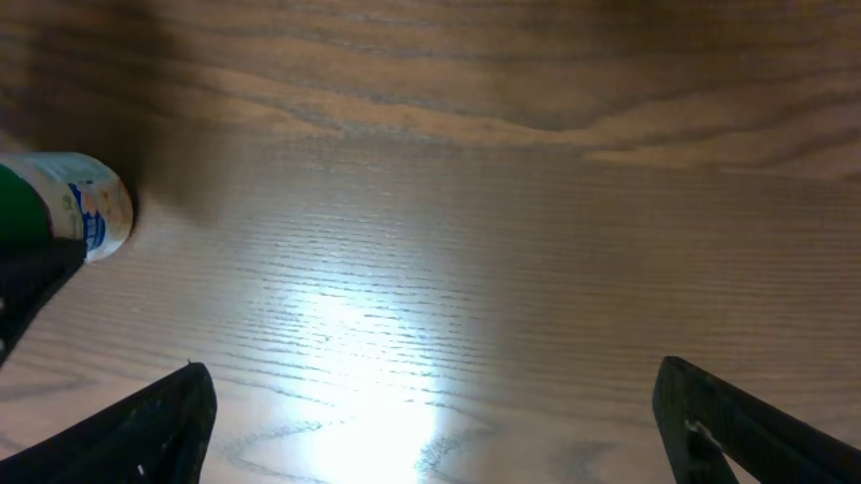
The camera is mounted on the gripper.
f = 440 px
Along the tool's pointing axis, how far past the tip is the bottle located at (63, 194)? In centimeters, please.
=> 13.3
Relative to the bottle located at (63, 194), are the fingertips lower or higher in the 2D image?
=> Lower
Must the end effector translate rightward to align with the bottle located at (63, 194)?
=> No
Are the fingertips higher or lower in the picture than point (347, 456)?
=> Higher
